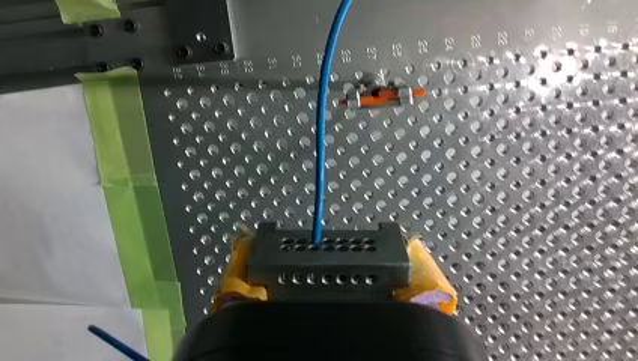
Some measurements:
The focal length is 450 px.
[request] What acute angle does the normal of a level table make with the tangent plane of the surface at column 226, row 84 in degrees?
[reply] 90 degrees.
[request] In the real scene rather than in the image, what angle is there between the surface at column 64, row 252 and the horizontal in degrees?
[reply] 3 degrees.
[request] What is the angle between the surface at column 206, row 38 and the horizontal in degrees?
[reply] 5 degrees.
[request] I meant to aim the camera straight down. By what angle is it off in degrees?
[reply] 14 degrees.
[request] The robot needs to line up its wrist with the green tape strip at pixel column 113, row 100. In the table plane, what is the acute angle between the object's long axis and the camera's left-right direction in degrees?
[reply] 84 degrees.
